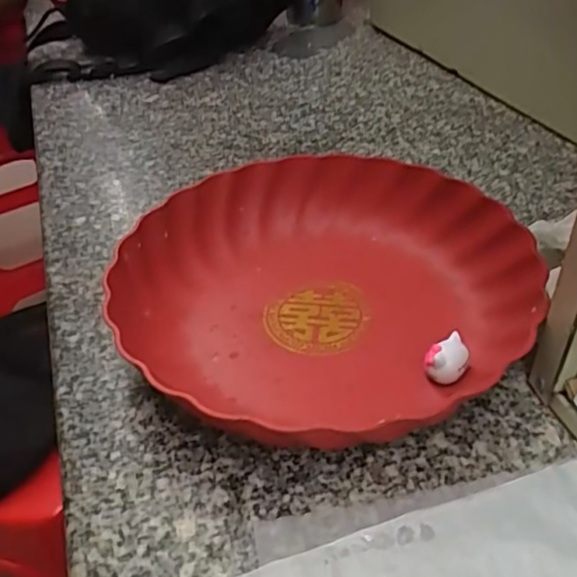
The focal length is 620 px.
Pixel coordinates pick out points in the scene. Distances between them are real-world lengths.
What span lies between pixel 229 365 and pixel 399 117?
356 millimetres

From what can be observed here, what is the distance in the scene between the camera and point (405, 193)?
438 millimetres

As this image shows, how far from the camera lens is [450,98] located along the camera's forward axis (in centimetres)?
63.8

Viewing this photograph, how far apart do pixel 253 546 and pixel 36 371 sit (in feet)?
1.51

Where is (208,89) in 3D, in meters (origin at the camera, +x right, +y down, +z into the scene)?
(-0.091, -0.224, 0.697)

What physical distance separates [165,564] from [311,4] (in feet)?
2.49

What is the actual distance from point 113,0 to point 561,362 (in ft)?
2.09

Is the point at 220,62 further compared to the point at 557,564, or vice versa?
the point at 220,62

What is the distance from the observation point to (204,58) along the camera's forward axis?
0.78 metres

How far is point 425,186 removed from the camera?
0.43 m

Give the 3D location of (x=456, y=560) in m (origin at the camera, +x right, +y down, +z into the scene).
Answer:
(0.070, 0.114, 0.259)

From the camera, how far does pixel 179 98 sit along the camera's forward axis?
2.238 feet

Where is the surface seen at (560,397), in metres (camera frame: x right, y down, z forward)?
(0.138, 0.055, 0.313)

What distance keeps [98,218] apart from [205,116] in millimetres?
198

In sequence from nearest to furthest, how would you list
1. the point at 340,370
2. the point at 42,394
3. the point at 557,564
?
the point at 557,564 < the point at 340,370 < the point at 42,394

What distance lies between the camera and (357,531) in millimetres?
275

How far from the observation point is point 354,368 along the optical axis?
0.35m

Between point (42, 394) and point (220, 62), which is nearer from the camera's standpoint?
point (42, 394)

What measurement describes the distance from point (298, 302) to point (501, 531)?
183 mm

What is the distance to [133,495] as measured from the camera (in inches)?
11.80

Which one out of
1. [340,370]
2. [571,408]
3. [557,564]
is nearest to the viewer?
[557,564]

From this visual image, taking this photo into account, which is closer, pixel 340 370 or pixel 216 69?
pixel 340 370

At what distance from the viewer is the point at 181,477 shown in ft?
1.00
